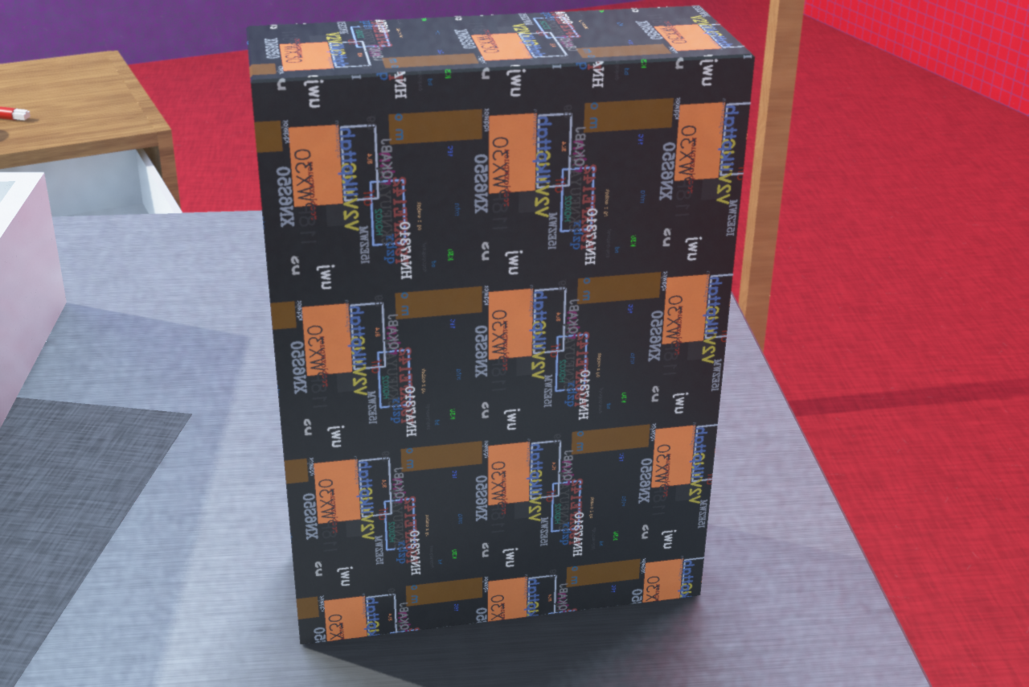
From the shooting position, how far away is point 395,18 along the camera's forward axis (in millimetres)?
3663

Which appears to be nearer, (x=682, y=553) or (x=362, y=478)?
(x=362, y=478)

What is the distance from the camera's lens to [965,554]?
1764 millimetres

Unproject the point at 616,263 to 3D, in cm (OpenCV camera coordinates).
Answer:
(3.4, -2.6, 45.1)

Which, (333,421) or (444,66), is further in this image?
(333,421)

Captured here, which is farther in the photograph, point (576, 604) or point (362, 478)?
point (576, 604)

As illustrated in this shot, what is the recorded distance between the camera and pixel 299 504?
47.4cm

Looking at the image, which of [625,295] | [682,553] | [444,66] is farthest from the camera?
[682,553]

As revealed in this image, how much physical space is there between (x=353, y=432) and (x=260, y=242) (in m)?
0.36

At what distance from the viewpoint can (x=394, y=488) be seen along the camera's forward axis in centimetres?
47.8

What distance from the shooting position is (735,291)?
2.39 m

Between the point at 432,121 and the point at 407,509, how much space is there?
0.14 m

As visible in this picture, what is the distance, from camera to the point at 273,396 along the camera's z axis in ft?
2.15

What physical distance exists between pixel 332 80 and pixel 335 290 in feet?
0.23

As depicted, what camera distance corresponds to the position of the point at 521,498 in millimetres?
491

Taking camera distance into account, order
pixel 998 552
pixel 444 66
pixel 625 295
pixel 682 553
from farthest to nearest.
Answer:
1. pixel 998 552
2. pixel 682 553
3. pixel 625 295
4. pixel 444 66

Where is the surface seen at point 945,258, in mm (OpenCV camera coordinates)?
(793, -156, 2514)

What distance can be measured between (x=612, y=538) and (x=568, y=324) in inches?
3.74

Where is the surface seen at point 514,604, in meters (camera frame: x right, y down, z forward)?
(0.000, 0.098, 0.515)

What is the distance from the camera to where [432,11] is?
145.69 inches

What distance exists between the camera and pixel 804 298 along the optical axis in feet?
7.79

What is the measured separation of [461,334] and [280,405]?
6.5cm

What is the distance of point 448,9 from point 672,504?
11.029 feet
